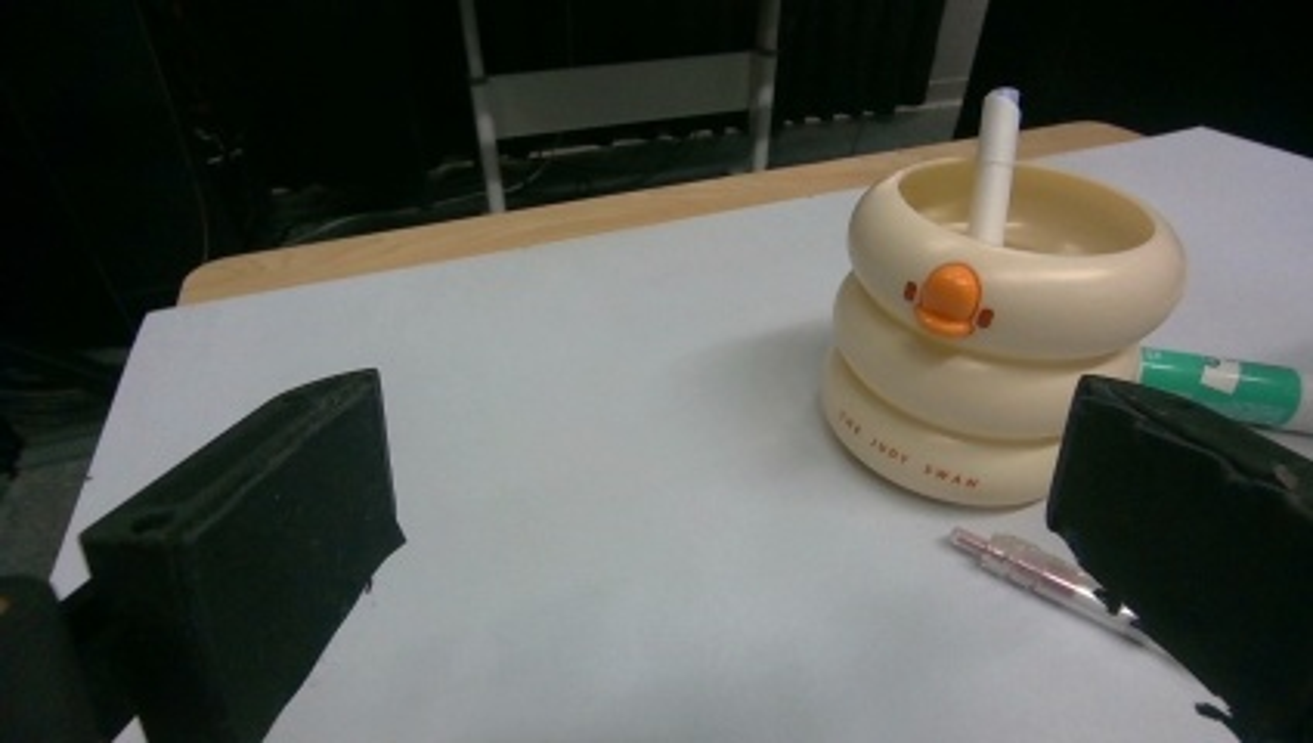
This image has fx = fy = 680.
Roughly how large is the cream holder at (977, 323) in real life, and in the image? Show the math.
True size ≈ 12.6 cm
Opposite edges: (966, 504), (1033, 167)
Size in pixels = sqrt((1033 - 966)^2 + (504 - 167)^2) = 344 px
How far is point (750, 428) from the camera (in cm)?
27.7
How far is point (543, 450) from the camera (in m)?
0.267
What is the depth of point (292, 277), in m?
0.411
